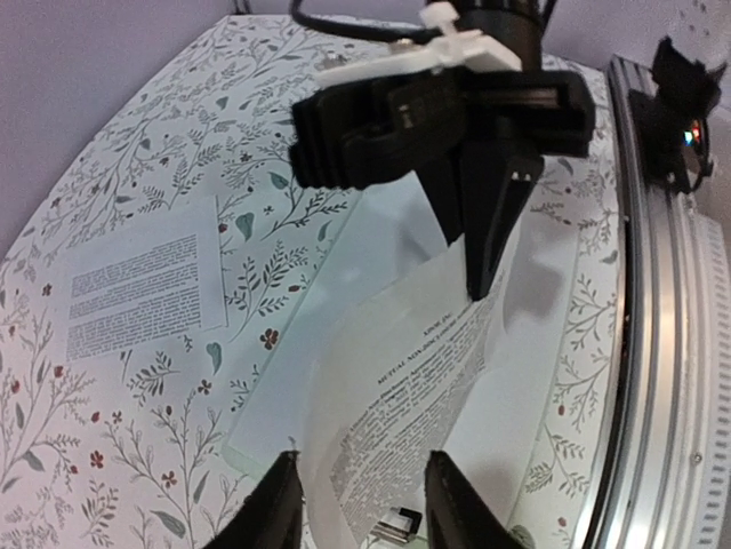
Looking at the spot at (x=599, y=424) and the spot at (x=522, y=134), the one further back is the spot at (x=599, y=424).
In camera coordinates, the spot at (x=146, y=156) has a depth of 0.436 metres.
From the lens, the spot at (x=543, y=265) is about 0.322 metres away.
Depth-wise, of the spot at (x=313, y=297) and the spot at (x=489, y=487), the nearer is the spot at (x=489, y=487).
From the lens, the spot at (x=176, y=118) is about 0.468 metres away.
